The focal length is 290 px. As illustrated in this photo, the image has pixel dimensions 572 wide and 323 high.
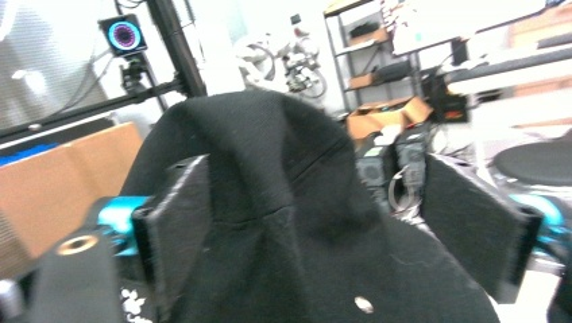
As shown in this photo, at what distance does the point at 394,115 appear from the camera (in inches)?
93.18

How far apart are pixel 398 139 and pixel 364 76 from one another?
1466 mm

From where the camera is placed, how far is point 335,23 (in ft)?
10.03

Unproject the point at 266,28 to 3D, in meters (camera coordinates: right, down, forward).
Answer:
(-0.235, -1.558, 3.446)

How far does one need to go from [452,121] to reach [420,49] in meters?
1.37

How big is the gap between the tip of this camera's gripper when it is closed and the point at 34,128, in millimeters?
1162

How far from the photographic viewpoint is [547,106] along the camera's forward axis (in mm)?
1416

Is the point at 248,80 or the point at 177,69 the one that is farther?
the point at 248,80

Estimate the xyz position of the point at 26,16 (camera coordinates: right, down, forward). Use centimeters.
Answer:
(-162.2, -90.0, 182.1)

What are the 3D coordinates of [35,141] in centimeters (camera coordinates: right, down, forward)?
(-146.9, -11.0, 170.4)

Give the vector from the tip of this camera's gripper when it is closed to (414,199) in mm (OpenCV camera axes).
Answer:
(704, 211, 1512)

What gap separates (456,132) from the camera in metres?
2.35

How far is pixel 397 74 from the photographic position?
275.5 centimetres

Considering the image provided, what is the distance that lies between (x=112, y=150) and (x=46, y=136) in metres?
0.43

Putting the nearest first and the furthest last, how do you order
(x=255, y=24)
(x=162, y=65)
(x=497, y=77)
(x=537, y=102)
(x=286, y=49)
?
(x=497, y=77)
(x=162, y=65)
(x=537, y=102)
(x=286, y=49)
(x=255, y=24)

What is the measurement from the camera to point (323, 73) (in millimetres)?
3306

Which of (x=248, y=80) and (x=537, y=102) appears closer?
(x=537, y=102)

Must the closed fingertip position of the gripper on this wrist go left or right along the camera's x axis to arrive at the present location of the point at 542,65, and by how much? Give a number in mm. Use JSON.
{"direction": "right", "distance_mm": 943}

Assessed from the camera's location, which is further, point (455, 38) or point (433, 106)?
point (433, 106)

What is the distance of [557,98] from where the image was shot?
138.9 cm

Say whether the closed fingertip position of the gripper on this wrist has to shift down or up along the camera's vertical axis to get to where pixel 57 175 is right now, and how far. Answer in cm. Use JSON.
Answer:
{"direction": "down", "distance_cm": 7.1}

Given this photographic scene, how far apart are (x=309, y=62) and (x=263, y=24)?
83.8 cm

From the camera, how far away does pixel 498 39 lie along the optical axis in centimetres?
211.0

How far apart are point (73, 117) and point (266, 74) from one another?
2033 millimetres

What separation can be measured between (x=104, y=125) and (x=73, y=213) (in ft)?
1.96

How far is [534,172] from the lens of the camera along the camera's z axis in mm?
869

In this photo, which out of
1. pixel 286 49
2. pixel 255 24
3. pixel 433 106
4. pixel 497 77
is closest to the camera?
pixel 497 77
